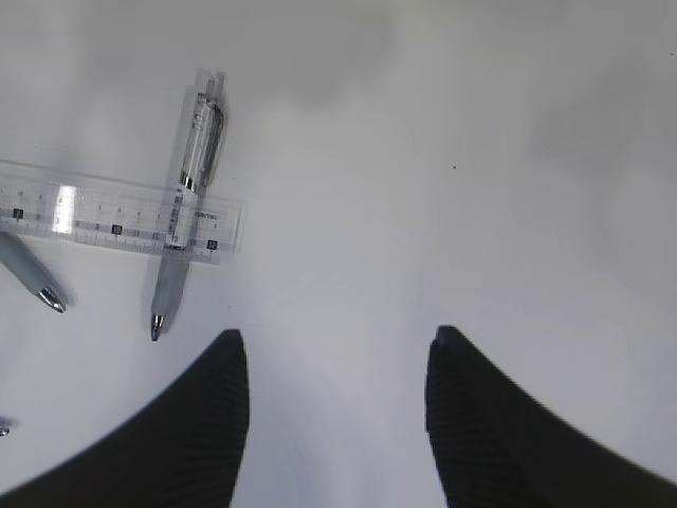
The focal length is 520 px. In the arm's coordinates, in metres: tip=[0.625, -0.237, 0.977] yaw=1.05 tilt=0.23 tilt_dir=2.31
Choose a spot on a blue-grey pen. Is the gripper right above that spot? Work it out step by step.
Blue-grey pen: pixel (201, 153)
Going straight down, the gripper lands at: (307, 211)
Gap right in the image ≈ -0.057 m
Gap up in the image ≈ 0.033 m
Image right, in the arm's axes = (cos(yaw), sin(yaw)) = (cos(1.05), sin(1.05)) = (0.498, 0.867)
Image up, in the arm's axes = (-sin(yaw), cos(yaw)) = (-0.867, 0.498)
Move = gap right × image right + gap up × image up = -0.057 × (0.498, 0.867) + 0.033 × (-0.867, 0.498) = (-0.057, -0.033) m
New position = tip + move = (0.625, -0.237) + (-0.057, -0.033) = (0.568, -0.270) m
Distance to move = √((-0.057)² + (-0.033)²) = 0.066 m
Lined up (within 0.02 m)? 0.066 ≥ 0.02, so no
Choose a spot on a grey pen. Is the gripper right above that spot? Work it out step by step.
Grey pen: pixel (17, 258)
Going straight down, the gripper lands at: (307, 211)
Gap right in the image ≈ -0.155 m
Gap up in the image ≈ -0.021 m
Image right, in the arm's axes = (cos(yaw), sin(yaw)) = (cos(1.05), sin(1.05)) = (0.498, 0.867)
Image up, in the arm's axes = (-sin(yaw), cos(yaw)) = (-0.867, 0.498)
Move = gap right × image right + gap up × image up = -0.155 × (0.498, 0.867) + (-0.021) × (-0.867, 0.498) = (-0.059, -0.145) m
New position = tip + move = (0.625, -0.237) + (-0.059, -0.145) = (0.566, -0.382) m
Distance to move = √((-0.059)² + (-0.145)²) = 0.157 m
Lined up (within 0.02 m)? 0.157 ≥ 0.02, so no
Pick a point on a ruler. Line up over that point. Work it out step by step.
Ruler: pixel (46, 201)
Going straight down, the gripper lands at: (307, 211)
Gap right in the image ≈ -0.139 m
Gap up in the image ≈ 0.009 m
Image right, in the arm's axes = (cos(yaw), sin(yaw)) = (cos(1.05), sin(1.05)) = (0.498, 0.867)
Image up, in the arm's axes = (-sin(yaw), cos(yaw)) = (-0.867, 0.498)
Move = gap right × image right + gap up × image up = -0.139 × (0.498, 0.867) + 0.009 × (-0.867, 0.498) = (-0.077, -0.116) m
New position = tip + move = (0.625, -0.237) + (-0.077, -0.116) = (0.548, -0.353) m
Distance to move = √((-0.077)² + (-0.116)²) = 0.139 m
Lined up already (within 0.02 m)? 0.139 ≥ 0.02, so no
